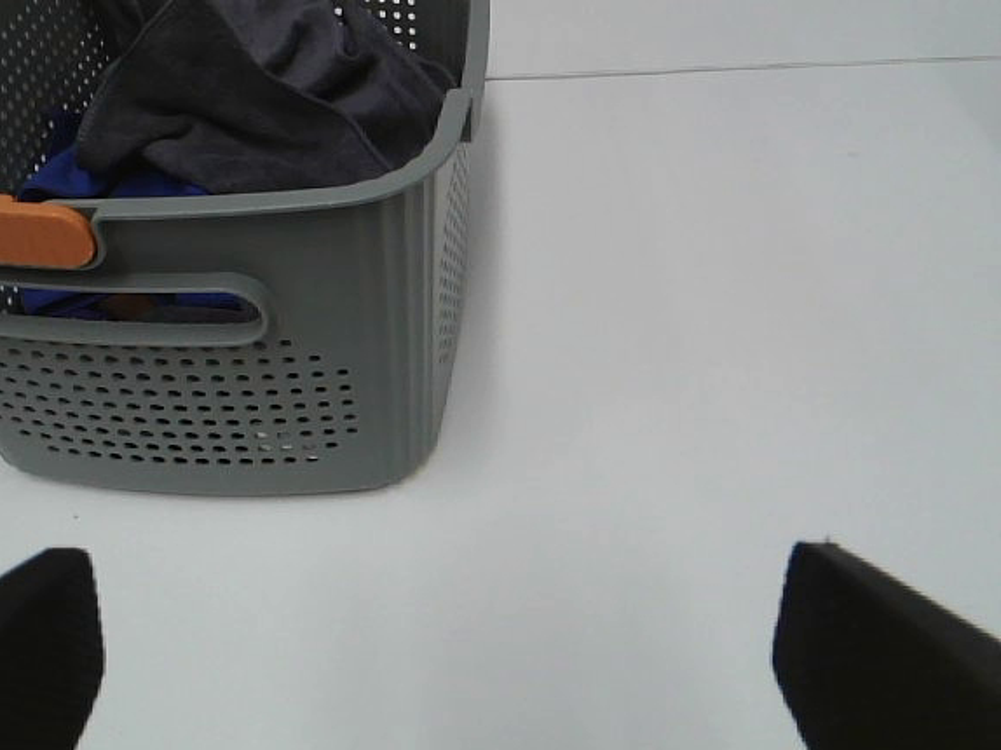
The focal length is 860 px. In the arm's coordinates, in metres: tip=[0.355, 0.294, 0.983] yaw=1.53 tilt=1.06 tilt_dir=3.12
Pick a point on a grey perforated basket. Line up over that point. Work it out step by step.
Grey perforated basket: at (201, 393)
Going straight down, the gripper lands: below the image
Offset right in the image ≈ -0.102 m
Offset up in the image ≈ 0.176 m
Image right, in the arm's axes = (cos(yaw), sin(yaw)) = (cos(1.53), sin(1.53)) = (0.041, 0.999)
Image up, in the arm's axes = (-sin(yaw), cos(yaw)) = (-0.999, 0.041)
Move = offset right × image right + offset up × image up = -0.102 × (0.041, 0.999) + 0.176 × (-0.999, 0.041) = (-0.180, -0.095) m
New position = tip + move = (0.355, 0.294) + (-0.180, -0.095) = (0.175, 0.199) m
Distance to move = √((-0.180)² + (-0.095)²) = 0.204 m
Already lined up (within 0.02 m)? 0.204 ≥ 0.02, so no
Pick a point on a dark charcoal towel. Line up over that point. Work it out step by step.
Dark charcoal towel: at (260, 89)
Going straight down, the gripper lands: below the image
Offset right in the image ≈ -0.097 m
Offset up in the image ≈ 0.368 m
Image right, in the arm's axes = (cos(yaw), sin(yaw)) = (cos(1.53), sin(1.53)) = (0.041, 0.999)
Image up, in the arm's axes = (-sin(yaw), cos(yaw)) = (-0.999, 0.041)
Move = offset right × image right + offset up × image up = -0.097 × (0.041, 0.999) + 0.368 × (-0.999, 0.041) = (-0.372, -0.082) m
New position = tip + move = (0.355, 0.294) + (-0.372, -0.082) = (-0.017, 0.212) m
Distance to move = √((-0.372)² + (-0.082)²) = 0.381 m
Already lined up (within 0.02 m)? 0.381 ≥ 0.02, so no
